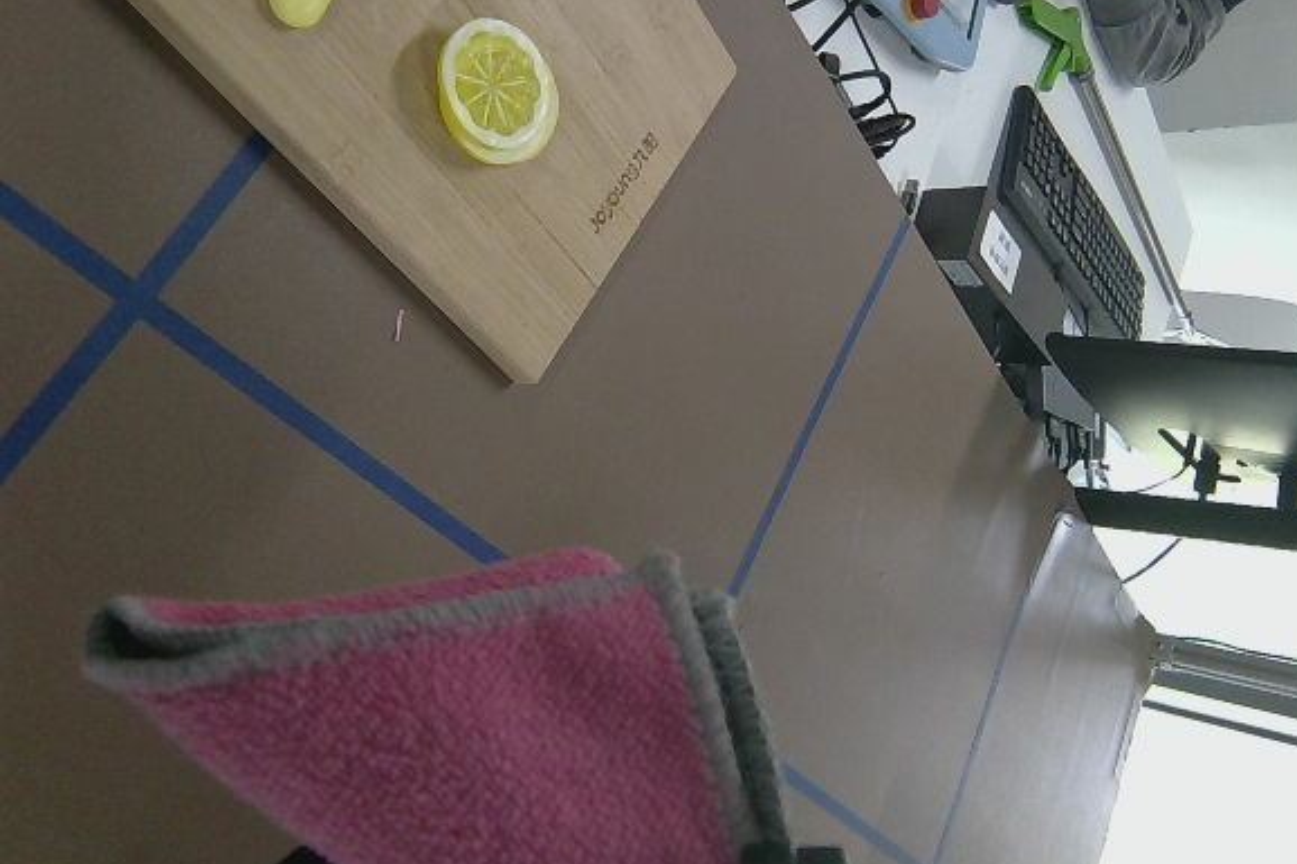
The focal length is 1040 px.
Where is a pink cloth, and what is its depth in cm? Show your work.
Position in the image: (497, 721)
Opposite edges: (149, 715), (712, 715)
Size in the image = 712 - 149 = 563 px
True size ≈ 8.7 cm
Distance from the camera = focal length · true size / size in the image = 1040 · 8.7 / 563 = 16.1 cm
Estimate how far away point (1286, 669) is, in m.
1.224
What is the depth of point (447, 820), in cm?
16.4
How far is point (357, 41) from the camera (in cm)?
43.8
